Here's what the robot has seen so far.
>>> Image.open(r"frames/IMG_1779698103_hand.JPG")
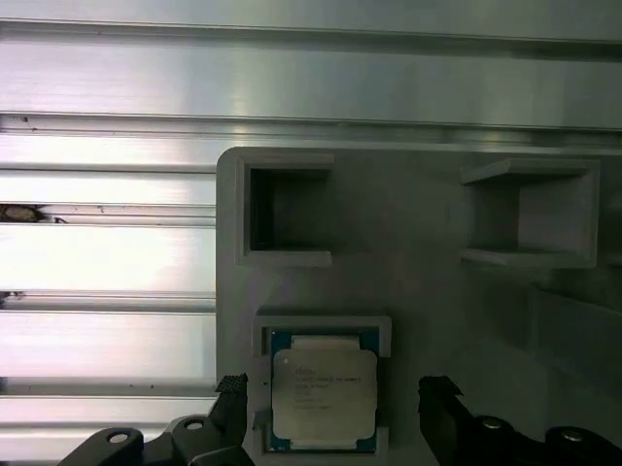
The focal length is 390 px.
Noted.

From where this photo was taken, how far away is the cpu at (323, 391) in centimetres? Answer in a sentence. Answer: The distance between the lens and the cpu at (323, 391) is 15.7 centimetres.
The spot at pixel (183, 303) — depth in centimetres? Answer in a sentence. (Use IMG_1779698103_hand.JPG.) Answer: The depth at the spot at pixel (183, 303) is 17.5 centimetres.
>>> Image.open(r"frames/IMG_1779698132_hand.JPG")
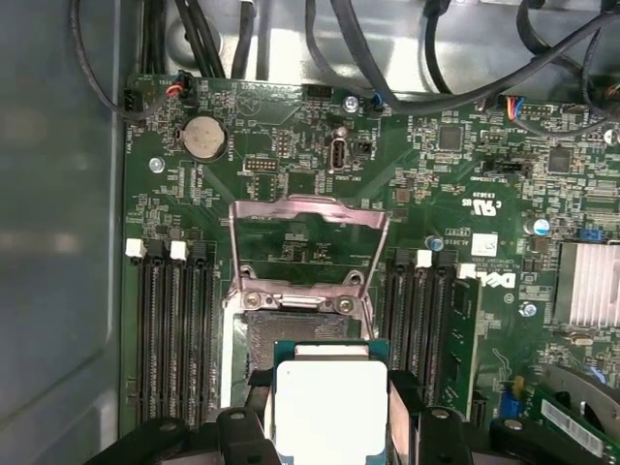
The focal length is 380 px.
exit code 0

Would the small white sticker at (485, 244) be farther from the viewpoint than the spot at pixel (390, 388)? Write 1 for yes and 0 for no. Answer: 1
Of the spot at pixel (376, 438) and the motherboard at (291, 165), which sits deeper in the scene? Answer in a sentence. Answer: Between the spot at pixel (376, 438) and the motherboard at (291, 165), the more distant from the lens is the motherboard at (291, 165).
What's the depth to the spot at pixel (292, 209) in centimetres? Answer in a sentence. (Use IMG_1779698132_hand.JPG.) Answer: The camera is separated from the spot at pixel (292, 209) by 19.3 centimetres.
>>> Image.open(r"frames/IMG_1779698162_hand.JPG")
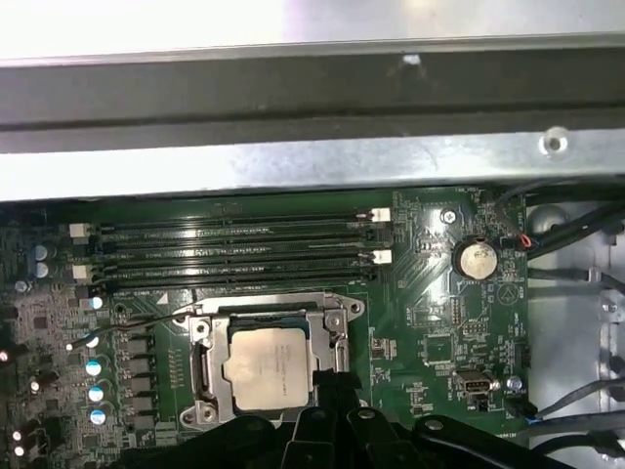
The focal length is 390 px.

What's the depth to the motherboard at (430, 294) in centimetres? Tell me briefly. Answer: The motherboard at (430, 294) sits 21.3 centimetres from the camera.
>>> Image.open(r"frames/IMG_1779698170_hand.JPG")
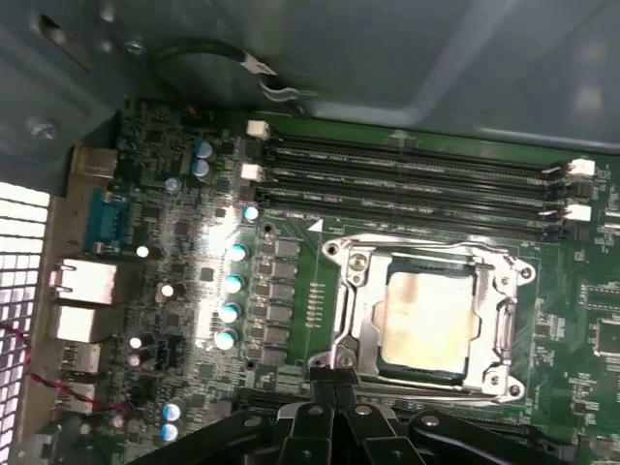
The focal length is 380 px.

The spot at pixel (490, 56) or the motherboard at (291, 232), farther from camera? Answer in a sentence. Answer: In terms of distance to the camera, between the spot at pixel (490, 56) and the motherboard at (291, 232) the larger belongs to the motherboard at (291, 232).
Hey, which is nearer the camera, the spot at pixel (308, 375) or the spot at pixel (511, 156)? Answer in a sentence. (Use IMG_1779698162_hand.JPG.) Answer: Between the spot at pixel (511, 156) and the spot at pixel (308, 375), the nearer to the camera turns out to be the spot at pixel (511, 156).
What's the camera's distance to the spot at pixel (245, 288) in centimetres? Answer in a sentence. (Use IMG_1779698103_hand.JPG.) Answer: Measured from the camera, the spot at pixel (245, 288) is 16.9 centimetres away.
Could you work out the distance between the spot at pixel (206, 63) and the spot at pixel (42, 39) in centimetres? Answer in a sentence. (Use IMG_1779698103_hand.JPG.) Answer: The estimated distance from the spot at pixel (42, 39) to the spot at pixel (206, 63) is 7.3 centimetres.
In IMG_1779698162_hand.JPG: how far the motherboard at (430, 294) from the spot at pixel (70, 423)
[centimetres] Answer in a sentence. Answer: The spot at pixel (70, 423) lies at a distance from the motherboard at (430, 294) of about 21.1 centimetres.
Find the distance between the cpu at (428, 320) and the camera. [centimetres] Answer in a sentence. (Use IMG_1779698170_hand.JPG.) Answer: Looking through the camera, the cpu at (428, 320) is about 17.9 centimetres away.
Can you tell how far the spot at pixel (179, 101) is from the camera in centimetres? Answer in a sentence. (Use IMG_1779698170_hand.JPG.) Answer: The picture puts the spot at pixel (179, 101) at a depth of 18.8 centimetres.
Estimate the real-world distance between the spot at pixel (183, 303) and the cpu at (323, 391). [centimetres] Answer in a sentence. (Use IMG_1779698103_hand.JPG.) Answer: The distance separating the spot at pixel (183, 303) and the cpu at (323, 391) is roughly 7.4 centimetres.
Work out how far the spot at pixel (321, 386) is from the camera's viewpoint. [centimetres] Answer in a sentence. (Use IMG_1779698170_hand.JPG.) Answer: The estimated depth of the spot at pixel (321, 386) from the camera is 14.0 centimetres.
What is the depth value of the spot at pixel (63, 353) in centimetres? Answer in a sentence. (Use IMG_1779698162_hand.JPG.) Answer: In camera coordinates, the spot at pixel (63, 353) has a depth of 20.9 centimetres.
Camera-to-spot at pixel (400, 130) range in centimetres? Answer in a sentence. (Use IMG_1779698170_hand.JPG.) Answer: The distance from the camera to the spot at pixel (400, 130) is 19.2 centimetres.
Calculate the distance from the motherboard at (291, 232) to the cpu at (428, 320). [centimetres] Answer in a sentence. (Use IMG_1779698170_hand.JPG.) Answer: The vector from the motherboard at (291, 232) to the cpu at (428, 320) has a length of 7.7 centimetres.
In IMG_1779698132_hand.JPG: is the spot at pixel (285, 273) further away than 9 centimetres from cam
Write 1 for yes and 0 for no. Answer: 1
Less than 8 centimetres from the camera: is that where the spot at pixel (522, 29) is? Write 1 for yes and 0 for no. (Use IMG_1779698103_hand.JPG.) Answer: 0
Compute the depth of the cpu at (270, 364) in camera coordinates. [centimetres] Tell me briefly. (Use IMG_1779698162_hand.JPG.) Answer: The cpu at (270, 364) sits 20.4 centimetres from the camera.
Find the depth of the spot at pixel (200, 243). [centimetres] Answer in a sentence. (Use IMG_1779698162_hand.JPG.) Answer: The estimated depth of the spot at pixel (200, 243) from the camera is 20.6 centimetres.
